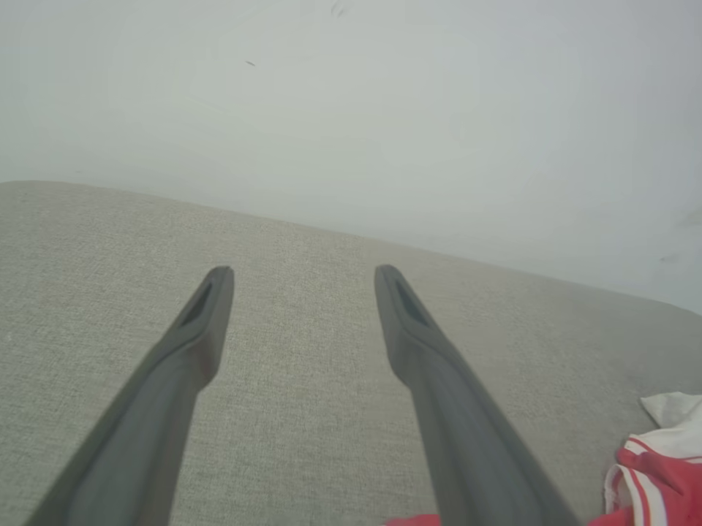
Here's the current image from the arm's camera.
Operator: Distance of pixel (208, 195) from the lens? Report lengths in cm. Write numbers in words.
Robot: sixty centimetres
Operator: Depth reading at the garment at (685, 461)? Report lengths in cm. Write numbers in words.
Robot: twenty-four centimetres
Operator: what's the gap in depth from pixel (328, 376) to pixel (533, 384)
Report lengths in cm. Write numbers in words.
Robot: six centimetres
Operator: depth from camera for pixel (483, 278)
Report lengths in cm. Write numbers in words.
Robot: forty-six centimetres
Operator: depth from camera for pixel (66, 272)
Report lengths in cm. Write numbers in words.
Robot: twenty-eight centimetres
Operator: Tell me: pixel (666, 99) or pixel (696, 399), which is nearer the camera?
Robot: pixel (696, 399)
